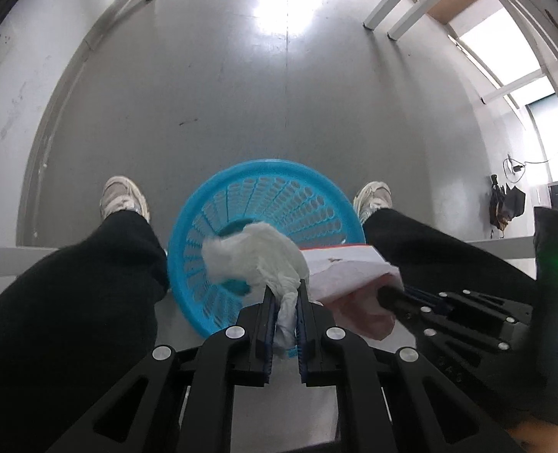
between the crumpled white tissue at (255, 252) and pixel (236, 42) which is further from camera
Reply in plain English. Probably pixel (236, 42).
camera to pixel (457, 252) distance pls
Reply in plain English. Close to 25.8 cm.
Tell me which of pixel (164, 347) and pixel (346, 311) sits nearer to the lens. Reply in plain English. Pixel (164, 347) is the nearer one.
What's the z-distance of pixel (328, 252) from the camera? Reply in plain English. It's 20.9 cm away.
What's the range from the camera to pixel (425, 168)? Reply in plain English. Its depth is about 72.3 cm.
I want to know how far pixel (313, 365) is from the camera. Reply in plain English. Depth: 6.6 cm.
